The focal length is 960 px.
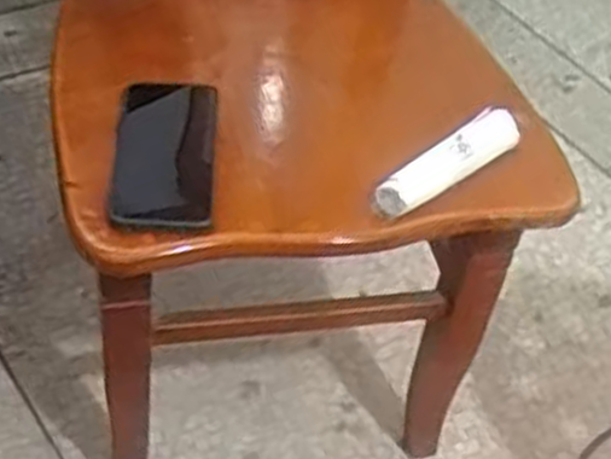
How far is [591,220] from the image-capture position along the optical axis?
1385 mm

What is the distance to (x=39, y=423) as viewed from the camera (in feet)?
3.515

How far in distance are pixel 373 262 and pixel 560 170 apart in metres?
0.512

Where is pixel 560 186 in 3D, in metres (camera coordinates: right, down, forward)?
(0.201, -0.033, 0.771)

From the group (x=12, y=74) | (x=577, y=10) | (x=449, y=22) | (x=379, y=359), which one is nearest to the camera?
(x=449, y=22)

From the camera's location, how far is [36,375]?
112.5 centimetres

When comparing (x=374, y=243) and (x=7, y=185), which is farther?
(x=7, y=185)

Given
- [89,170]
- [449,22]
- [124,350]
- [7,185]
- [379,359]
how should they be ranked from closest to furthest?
[89,170] → [124,350] → [449,22] → [379,359] → [7,185]

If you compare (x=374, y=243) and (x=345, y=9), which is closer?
(x=374, y=243)

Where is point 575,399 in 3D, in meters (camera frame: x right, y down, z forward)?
(0.330, 0.208, 1.185)

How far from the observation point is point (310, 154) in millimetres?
895

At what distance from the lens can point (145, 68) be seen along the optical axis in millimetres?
845

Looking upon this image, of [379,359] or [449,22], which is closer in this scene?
[449,22]

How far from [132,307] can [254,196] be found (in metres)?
0.146

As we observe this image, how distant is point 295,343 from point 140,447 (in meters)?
0.263

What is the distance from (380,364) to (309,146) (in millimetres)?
393

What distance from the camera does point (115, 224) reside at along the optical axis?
703 mm

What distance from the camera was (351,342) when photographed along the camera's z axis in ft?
3.848

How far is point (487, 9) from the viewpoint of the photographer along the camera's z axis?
175.2 cm

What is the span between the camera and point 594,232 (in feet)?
4.503

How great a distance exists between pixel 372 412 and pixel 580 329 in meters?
0.304

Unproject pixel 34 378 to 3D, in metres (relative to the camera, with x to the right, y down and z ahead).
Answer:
(-0.319, 0.176, 1.115)

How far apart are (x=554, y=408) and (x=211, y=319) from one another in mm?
506
